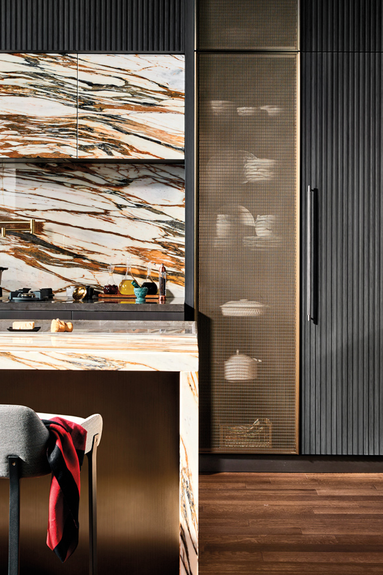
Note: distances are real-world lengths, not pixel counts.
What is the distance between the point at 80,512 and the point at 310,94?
253 centimetres

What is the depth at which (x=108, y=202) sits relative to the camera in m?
4.59

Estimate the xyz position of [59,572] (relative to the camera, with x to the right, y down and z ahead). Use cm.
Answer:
(-45, 96, 261)

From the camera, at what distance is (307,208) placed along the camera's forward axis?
4031mm

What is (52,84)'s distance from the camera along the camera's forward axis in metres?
4.08

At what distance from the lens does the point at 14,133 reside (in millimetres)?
4110

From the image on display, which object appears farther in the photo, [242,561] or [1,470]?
[242,561]

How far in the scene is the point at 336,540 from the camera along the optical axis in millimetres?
3198

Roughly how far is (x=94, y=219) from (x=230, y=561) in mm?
2328

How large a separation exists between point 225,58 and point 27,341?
2191 mm

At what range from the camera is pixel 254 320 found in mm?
4080

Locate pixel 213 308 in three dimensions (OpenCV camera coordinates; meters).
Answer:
(0.12, 0.11, 4.08)

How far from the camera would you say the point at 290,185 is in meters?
4.03

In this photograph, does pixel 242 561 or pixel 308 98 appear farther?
pixel 308 98

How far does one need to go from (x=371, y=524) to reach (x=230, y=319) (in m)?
1.26

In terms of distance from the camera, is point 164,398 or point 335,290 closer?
point 164,398

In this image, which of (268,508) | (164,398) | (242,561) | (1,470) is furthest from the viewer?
(268,508)

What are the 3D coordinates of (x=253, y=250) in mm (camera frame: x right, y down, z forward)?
(342, -209, 4056)

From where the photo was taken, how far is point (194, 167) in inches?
158

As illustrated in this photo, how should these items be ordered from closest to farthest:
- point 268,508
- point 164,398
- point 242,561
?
point 164,398 < point 242,561 < point 268,508

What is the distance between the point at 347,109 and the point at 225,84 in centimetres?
69

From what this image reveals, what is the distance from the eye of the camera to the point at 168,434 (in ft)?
8.36

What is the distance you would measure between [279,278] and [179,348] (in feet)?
5.75
